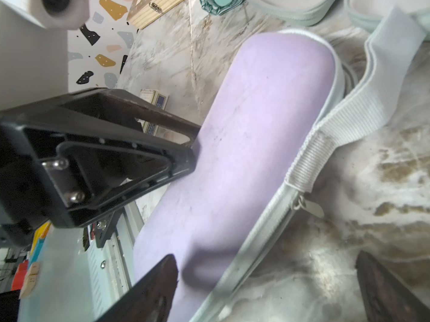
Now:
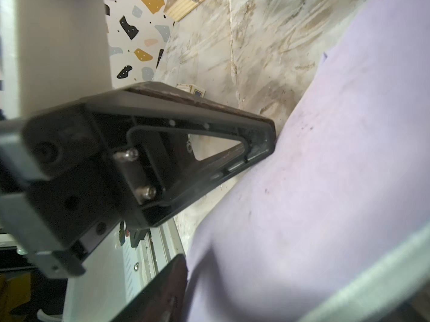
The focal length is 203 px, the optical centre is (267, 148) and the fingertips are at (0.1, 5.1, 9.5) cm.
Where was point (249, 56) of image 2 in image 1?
[206, 65]
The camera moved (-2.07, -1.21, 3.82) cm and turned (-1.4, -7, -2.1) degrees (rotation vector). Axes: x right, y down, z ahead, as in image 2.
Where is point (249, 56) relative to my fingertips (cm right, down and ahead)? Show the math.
Same point in image 1: (206, 65)
Lens distortion: small
With the camera's turn undone = (206, 65) rotated by (1.4, 7, 2.1) degrees = (235, 60)
Parallax in x = 235 - 249 = -14 px
Pixels from centre = 235 - 267 = -32 px
Depth = (focal length · move right - pixels from centre · move ahead) / parallax = (203 · (-2.07) - (-32) · 3.82) / (-14) = (-420.21 - (-122.24)) / (-14) = -297.97 / (-14) = 21.3 cm
Right of the camera ≈ -1.9 cm
Down from the camera ≈ -9.0 cm
From the fingertips = (right, down, depth) - fingertips = (-1.9, -9.0, 21.3) - (0.1, 5.1, 9.5) = (-2.0, -14.1, 11.8) cm
Is that point where the fingertips would close? no
